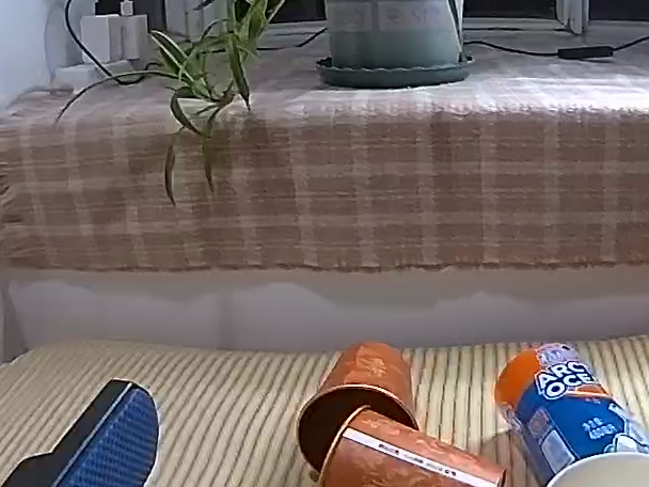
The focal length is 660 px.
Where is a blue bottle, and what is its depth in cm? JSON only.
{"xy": [576, 411], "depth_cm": 34.5}
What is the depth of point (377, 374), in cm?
38.3
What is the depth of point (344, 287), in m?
0.538
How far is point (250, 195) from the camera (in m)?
0.508
